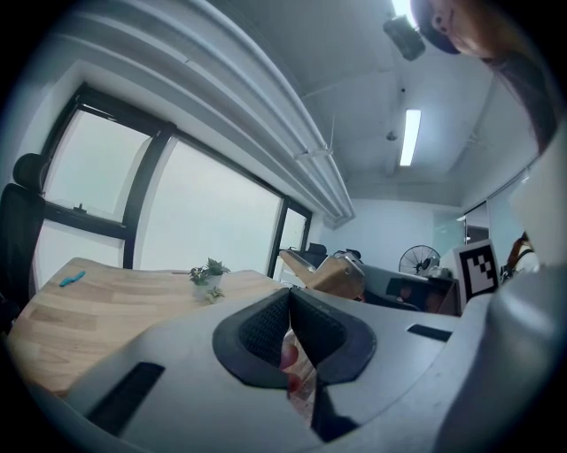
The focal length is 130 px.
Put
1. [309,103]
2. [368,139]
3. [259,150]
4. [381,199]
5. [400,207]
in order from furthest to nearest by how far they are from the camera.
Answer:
[381,199] → [400,207] → [368,139] → [309,103] → [259,150]

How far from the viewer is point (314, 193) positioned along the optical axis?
221.1 centimetres

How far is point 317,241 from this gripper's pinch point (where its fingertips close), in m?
2.547

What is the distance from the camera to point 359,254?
2.178 meters

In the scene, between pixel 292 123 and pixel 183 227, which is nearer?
pixel 292 123

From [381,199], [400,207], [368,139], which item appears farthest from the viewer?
[381,199]

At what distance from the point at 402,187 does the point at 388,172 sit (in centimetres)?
52.4

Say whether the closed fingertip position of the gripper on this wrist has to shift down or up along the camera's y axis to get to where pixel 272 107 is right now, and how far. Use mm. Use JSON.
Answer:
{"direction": "up", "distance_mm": 924}

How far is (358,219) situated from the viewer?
3072mm

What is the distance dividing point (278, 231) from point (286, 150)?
3.690ft

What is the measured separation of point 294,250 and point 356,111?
265.0cm

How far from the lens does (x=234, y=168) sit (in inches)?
51.89

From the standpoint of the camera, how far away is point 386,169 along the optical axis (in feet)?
8.894

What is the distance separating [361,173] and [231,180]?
3408mm

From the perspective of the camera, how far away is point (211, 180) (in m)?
1.188

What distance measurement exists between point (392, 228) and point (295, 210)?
91.84 inches

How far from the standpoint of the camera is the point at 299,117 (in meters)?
0.814

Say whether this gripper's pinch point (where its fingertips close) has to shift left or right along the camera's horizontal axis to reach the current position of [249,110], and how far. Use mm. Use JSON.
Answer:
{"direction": "left", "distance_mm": 286}

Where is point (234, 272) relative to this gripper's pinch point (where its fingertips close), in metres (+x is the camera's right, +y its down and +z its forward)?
(-0.435, 0.349, 0.945)

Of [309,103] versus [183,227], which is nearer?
[183,227]

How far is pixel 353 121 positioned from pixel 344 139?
494mm

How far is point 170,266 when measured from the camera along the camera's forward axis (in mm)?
957

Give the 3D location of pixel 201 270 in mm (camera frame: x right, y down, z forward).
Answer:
(-404, 218, 569)

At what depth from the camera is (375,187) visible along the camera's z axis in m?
2.984

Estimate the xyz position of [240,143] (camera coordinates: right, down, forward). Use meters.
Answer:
(-0.381, -0.704, 1.013)

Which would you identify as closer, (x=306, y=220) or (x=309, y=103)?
(x=309, y=103)

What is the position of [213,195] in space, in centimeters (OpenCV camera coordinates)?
(-71.8, -29.6, 122.7)
